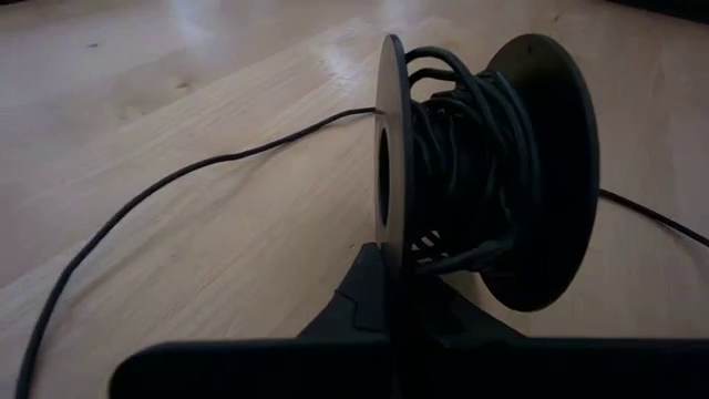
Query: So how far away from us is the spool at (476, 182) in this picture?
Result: Around 88 millimeters.
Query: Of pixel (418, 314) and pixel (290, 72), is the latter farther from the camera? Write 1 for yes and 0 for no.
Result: 1
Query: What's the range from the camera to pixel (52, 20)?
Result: Around 219 millimeters.
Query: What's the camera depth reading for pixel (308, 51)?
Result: Around 225 millimeters.
